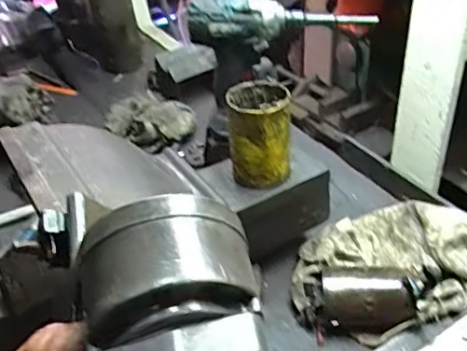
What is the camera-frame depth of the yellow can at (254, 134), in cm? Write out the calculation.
Edges: (258, 80), (258, 189)
Physical size across the line of sight ≈ 13.5 cm
Size in the image = 189 - 80 = 109 px
Focal length ≈ 540 px
Distance from the camera = focal length × physical size / size in the image = 540 × 13.5 / 109 = 66.9 cm
